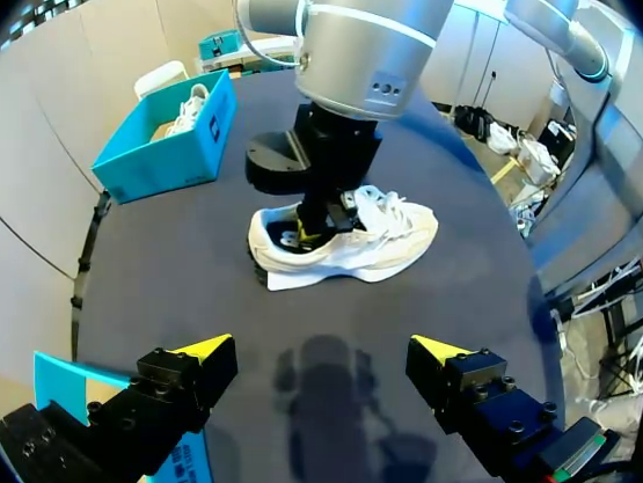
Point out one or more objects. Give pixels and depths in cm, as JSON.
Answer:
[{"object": "sneaker", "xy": [362, 234], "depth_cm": 28.6}]

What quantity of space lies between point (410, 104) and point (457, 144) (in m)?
0.217

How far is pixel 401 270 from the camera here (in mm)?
373

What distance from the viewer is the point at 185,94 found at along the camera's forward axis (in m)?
0.587

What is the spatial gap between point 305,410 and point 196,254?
12.23 inches

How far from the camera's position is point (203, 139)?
416 millimetres

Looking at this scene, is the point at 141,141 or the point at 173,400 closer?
the point at 173,400

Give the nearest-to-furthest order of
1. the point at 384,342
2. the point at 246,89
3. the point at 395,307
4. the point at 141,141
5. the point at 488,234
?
the point at 384,342 < the point at 395,307 < the point at 488,234 < the point at 141,141 < the point at 246,89

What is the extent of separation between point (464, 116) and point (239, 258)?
241.5 cm

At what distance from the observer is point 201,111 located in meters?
0.402

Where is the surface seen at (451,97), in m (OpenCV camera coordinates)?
(1.285, -1.439, 1.882)

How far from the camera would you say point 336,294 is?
355 millimetres

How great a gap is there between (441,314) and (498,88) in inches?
103.80

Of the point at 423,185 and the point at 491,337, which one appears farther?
the point at 423,185

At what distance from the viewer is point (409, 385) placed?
0.282 metres

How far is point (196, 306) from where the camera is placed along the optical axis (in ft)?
1.131

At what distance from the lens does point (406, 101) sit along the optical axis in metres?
0.158

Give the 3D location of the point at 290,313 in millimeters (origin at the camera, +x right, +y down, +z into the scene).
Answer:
(-45, 104, 342)
